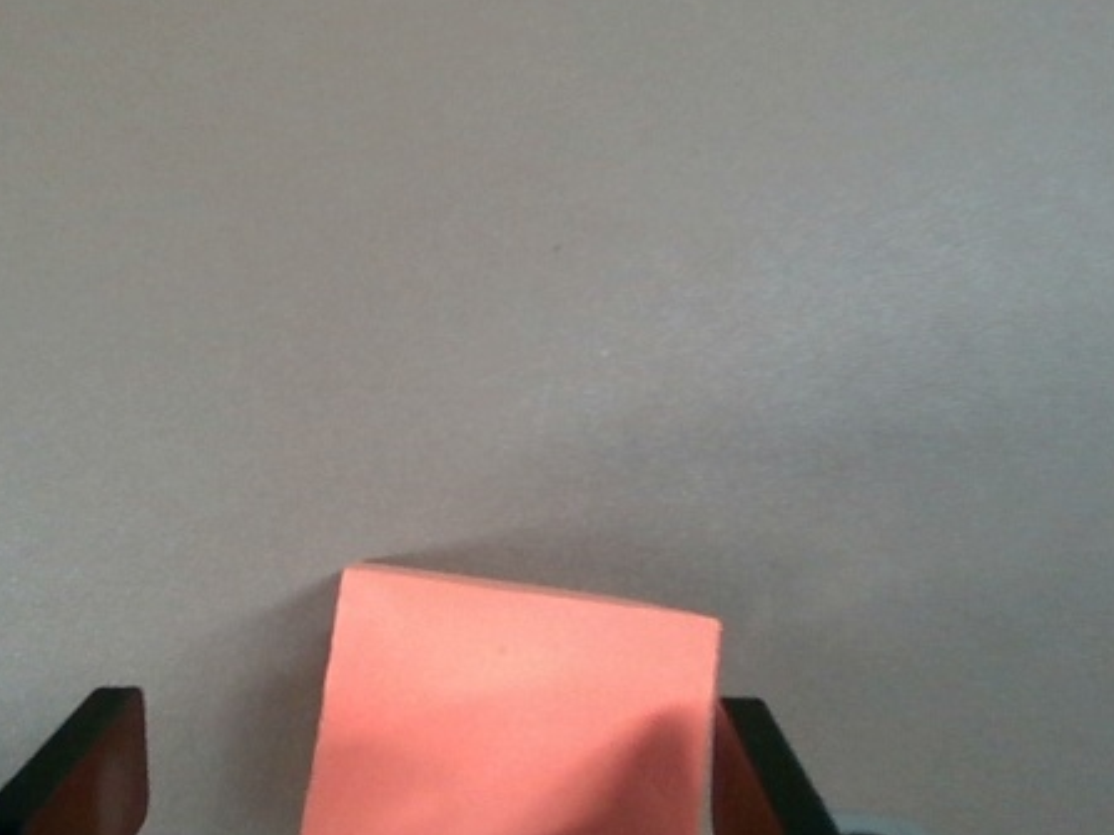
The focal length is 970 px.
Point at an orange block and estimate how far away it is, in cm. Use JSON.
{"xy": [514, 736], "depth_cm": 14.9}
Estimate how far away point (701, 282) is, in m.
0.228
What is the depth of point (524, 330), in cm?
22.3
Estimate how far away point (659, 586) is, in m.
0.215
